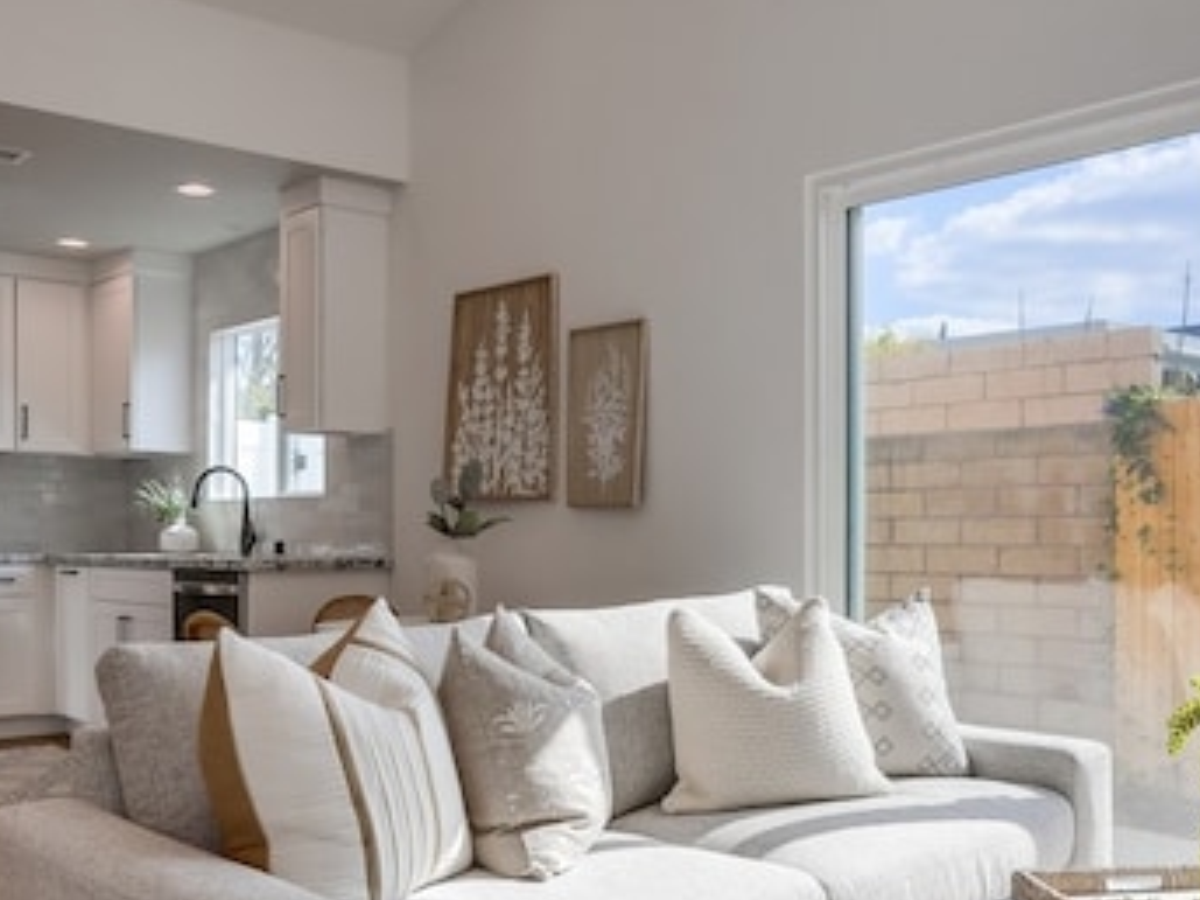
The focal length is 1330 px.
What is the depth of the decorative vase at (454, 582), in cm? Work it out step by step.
Opposite edges: (451, 542), (451, 622)
True size ≈ 29.3 cm
Size in the image = 622 - 542 = 80 px
Depth = focal length * true size / size in the image = 1330 * 29.3 / 80 = 487.1 cm
